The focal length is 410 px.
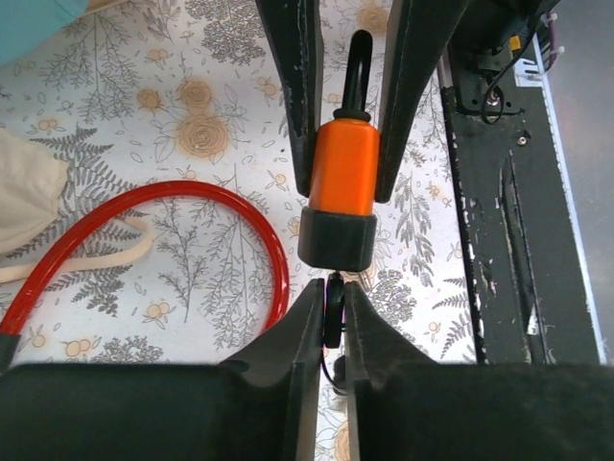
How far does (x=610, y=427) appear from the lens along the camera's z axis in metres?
0.03

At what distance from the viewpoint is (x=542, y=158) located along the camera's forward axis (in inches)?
16.28

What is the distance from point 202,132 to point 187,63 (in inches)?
2.72

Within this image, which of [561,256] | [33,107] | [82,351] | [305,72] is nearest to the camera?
[305,72]

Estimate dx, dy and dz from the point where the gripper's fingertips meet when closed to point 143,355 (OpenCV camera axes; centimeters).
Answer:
(-13.3, 7.4, 17.1)

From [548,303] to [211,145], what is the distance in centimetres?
34.4

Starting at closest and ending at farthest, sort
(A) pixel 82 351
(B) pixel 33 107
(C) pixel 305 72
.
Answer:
(C) pixel 305 72
(A) pixel 82 351
(B) pixel 33 107

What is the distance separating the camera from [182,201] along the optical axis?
0.35 m

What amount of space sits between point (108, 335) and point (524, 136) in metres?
0.43

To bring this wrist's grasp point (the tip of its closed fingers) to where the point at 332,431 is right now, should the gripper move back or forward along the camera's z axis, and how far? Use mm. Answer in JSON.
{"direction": "forward", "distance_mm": 175}

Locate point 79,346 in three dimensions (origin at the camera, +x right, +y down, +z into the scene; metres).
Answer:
(-0.167, 0.085, 0.316)

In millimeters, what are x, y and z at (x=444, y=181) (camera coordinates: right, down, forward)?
(135, -48, 394)

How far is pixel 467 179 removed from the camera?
1.302 ft

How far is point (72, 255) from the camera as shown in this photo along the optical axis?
0.33m

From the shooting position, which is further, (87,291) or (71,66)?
(71,66)

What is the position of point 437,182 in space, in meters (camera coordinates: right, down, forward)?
(0.128, -0.046, 0.393)

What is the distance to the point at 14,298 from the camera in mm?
304

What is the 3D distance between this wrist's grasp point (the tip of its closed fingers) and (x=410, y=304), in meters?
0.23

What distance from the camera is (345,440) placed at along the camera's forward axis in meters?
0.32

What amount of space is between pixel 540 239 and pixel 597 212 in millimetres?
81

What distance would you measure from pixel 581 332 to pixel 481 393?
429 millimetres

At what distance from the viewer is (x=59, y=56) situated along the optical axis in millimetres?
370

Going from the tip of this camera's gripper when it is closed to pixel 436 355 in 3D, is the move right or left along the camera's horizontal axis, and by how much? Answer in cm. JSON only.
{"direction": "right", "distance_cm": 10.3}

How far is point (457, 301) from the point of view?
36.6 centimetres

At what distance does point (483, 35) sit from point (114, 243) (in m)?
0.40

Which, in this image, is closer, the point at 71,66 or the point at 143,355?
the point at 143,355

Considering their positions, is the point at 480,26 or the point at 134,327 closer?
the point at 134,327
